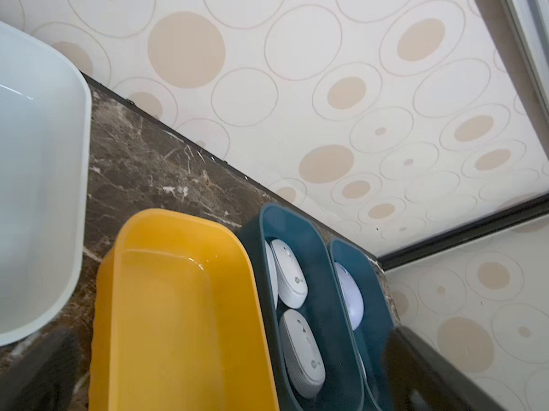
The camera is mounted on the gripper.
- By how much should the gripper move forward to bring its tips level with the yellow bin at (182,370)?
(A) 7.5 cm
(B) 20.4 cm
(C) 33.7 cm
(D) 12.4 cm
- D
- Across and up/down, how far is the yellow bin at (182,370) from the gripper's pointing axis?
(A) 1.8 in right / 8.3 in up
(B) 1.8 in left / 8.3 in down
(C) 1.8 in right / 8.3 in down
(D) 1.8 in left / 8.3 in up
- B
